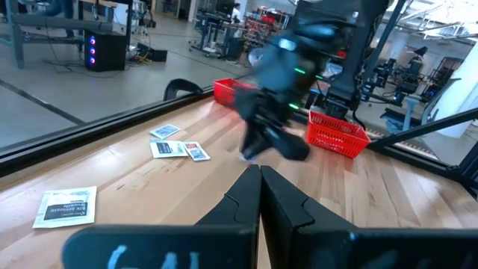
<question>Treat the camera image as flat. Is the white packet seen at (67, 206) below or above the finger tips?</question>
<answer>below</answer>
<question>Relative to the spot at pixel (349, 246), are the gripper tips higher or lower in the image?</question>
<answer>higher</answer>
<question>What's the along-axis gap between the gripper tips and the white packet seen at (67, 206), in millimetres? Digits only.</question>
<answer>122</answer>
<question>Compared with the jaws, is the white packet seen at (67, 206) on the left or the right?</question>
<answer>left</answer>
